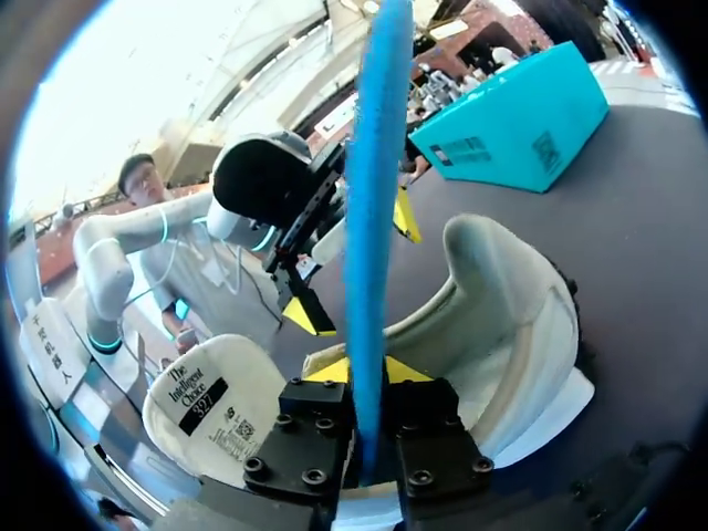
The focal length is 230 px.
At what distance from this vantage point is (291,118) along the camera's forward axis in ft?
18.679

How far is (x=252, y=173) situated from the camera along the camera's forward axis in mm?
158

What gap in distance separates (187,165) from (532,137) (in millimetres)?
6655

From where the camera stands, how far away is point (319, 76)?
475.3 cm

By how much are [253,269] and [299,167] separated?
28.30 inches

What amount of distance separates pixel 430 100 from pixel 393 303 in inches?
193.26

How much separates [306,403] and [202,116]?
6.289 metres

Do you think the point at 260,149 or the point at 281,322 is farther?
the point at 281,322

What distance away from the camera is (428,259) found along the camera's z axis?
334 millimetres

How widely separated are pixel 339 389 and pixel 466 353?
3.36 inches

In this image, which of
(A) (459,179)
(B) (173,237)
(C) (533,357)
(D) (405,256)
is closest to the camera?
(C) (533,357)

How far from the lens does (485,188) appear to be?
0.346 metres

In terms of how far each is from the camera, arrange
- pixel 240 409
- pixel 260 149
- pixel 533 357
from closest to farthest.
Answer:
1. pixel 533 357
2. pixel 240 409
3. pixel 260 149

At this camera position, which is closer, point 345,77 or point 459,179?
point 459,179

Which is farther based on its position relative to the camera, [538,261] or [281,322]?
[281,322]

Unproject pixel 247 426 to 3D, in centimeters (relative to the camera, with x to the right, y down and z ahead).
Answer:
(-6.7, 8.5, 9.4)

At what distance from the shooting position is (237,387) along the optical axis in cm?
9.6

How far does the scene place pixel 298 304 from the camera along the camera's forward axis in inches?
6.55

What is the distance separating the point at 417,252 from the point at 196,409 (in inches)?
13.89

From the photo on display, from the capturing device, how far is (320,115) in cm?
588.7

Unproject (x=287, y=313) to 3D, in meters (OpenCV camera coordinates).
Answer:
(-0.065, 0.032, 0.173)

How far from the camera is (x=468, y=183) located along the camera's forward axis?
0.414 meters

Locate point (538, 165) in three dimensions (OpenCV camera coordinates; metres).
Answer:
(0.201, -0.128, 0.202)
